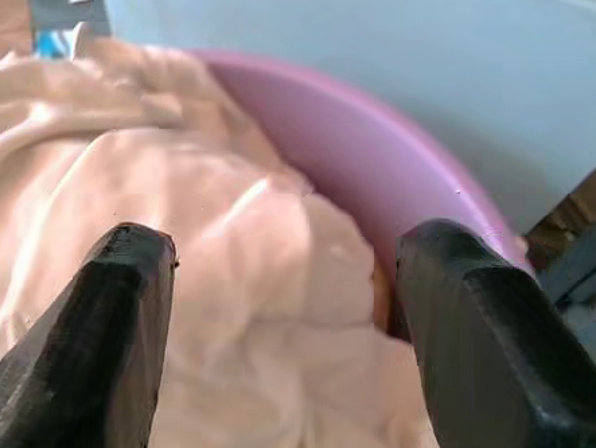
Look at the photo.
(1) How far apart are pixel x=513, y=133 and pixel x=131, y=310 in real space, point to point (cm)?
Solution: Around 32.6 cm, point to point.
(2) How far into the scene is pixel x=112, y=156, counting from the camera (cm)?
Solution: The camera is 21.5 cm from pixel x=112, y=156.
(3) Does the gap between the lens and pixel x=63, y=66 exceed 10 cm? (yes/no)
Solution: Yes
(4) Say the depth of pixel x=513, y=133. Answer in cm.
Solution: Somewhere near 34.9 cm.
(5) what is distance of pixel x=323, y=420 to the camera
Answer in cm.
Solution: Looks like 23.3 cm.
